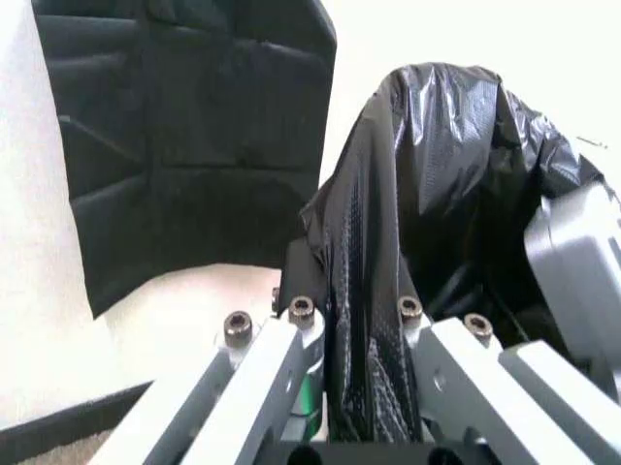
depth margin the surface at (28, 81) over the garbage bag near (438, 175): 14 cm
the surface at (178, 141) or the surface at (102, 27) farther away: the surface at (178, 141)
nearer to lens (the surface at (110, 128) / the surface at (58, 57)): the surface at (58, 57)
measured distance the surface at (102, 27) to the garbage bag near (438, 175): 30 cm
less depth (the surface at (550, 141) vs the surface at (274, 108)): the surface at (550, 141)
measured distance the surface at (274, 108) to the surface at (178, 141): 12 cm
